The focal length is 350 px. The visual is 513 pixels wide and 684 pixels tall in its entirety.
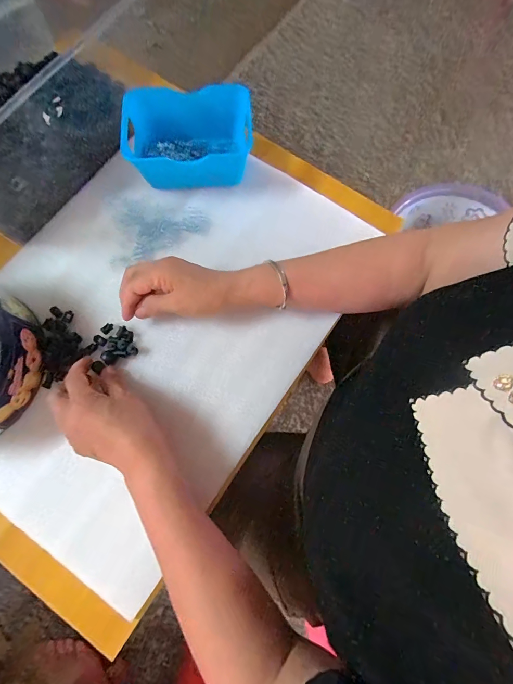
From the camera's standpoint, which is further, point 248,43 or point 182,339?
point 248,43

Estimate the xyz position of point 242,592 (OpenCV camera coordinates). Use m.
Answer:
(-0.012, 0.215, 0.298)

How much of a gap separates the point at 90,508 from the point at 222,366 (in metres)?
0.215

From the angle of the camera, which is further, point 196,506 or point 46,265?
point 46,265

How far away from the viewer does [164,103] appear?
0.429 meters

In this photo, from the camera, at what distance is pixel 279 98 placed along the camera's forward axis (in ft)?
3.642

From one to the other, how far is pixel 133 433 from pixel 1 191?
0.330 metres

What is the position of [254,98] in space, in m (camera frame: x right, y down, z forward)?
(-0.007, -0.777, 1.110)

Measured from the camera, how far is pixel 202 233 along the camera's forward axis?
0.454 metres

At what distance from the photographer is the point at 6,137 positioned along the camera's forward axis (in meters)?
0.388

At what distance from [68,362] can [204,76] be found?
1.075m

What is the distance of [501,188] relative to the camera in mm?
1114

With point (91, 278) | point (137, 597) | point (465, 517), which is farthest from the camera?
point (91, 278)

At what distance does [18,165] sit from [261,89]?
972 mm

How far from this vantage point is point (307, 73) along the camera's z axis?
1154 mm

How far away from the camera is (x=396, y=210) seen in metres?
0.739

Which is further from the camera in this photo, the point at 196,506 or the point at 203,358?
the point at 203,358

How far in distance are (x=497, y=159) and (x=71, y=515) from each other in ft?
4.518

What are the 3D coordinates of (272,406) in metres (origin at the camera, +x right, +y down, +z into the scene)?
(0.018, 0.075, 0.402)

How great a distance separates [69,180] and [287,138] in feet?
2.845

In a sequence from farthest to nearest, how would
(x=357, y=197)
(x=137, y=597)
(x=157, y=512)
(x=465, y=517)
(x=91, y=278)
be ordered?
(x=357, y=197) > (x=91, y=278) > (x=137, y=597) > (x=157, y=512) > (x=465, y=517)

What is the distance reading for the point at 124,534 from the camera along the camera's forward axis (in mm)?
388

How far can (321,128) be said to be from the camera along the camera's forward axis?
111.5 centimetres
